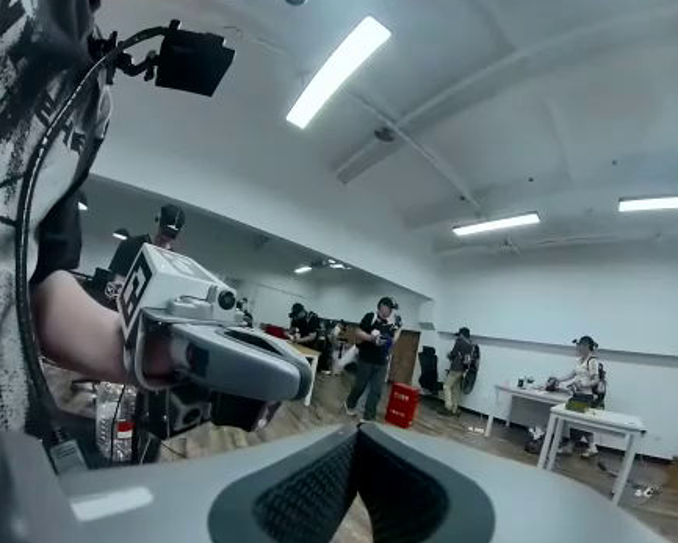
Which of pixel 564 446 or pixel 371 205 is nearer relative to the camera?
pixel 564 446

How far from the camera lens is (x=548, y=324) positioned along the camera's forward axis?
294.7 centimetres

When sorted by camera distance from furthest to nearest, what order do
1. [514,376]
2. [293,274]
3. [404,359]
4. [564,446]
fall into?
[293,274] > [404,359] > [514,376] > [564,446]

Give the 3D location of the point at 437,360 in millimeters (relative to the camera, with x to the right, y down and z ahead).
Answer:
(2042, 1824, 4386)

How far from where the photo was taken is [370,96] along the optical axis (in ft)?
7.730

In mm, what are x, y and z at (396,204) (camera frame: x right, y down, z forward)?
(1034, -1243, 4214)

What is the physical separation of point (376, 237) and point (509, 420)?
156.69 inches

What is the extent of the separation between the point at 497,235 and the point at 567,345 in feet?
7.363

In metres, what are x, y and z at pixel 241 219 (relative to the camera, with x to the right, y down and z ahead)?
(-1.230, -0.671, 2.952)

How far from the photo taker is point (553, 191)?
2.480 meters

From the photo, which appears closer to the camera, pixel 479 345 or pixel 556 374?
pixel 556 374

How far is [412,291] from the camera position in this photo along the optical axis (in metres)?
4.728

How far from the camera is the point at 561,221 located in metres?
2.843

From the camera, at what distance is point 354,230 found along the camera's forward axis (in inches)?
152.03

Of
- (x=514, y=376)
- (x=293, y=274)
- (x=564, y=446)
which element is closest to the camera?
(x=564, y=446)

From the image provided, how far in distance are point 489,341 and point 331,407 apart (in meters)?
3.117

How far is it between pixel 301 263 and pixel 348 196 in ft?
8.934

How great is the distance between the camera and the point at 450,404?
3.380 m

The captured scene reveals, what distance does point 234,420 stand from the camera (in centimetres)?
20.6

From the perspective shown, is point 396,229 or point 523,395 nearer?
point 523,395

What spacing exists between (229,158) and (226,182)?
342 millimetres

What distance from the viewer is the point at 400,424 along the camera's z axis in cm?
259.1

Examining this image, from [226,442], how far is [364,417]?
1818 millimetres
